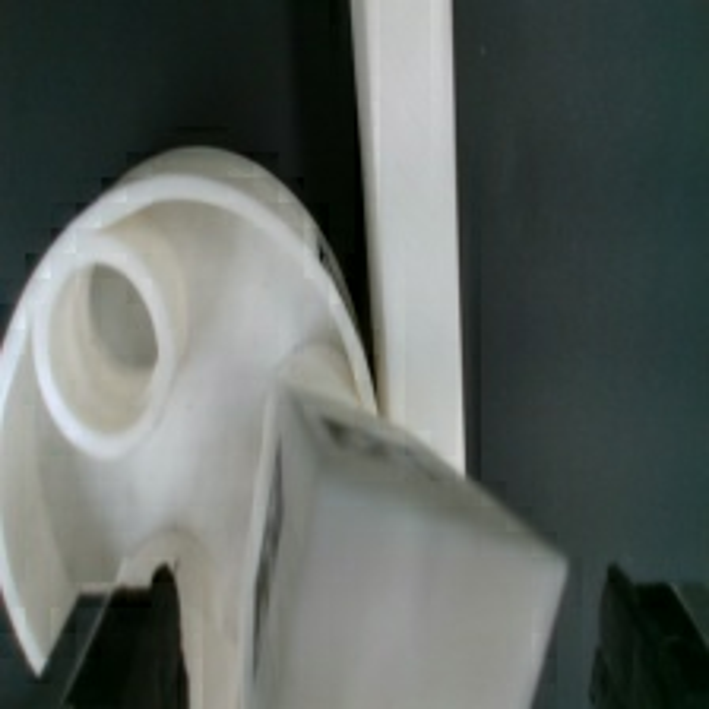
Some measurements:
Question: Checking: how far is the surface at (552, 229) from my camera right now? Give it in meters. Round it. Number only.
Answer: 0.16

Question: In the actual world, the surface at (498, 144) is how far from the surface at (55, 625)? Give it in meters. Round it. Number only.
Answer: 0.15

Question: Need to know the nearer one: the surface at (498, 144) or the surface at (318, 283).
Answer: surface at (318, 283)

